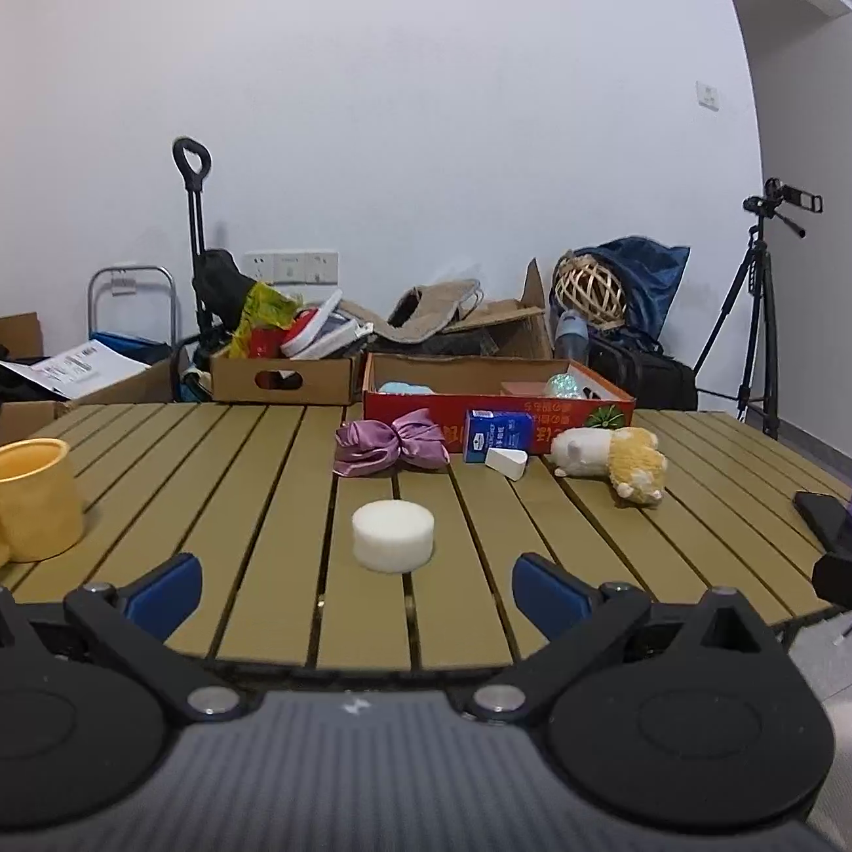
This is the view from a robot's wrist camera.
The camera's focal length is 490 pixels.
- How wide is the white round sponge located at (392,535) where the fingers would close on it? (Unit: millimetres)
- 60 millimetres
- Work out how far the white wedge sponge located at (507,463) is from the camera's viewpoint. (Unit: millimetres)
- 497 millimetres
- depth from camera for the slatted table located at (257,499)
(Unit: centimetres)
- 45.3 centimetres
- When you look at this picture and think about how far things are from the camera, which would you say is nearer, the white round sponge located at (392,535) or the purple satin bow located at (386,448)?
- the white round sponge
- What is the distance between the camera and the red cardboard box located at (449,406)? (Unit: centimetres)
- 53.3 centimetres
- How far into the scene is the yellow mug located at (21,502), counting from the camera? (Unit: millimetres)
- 312 millimetres
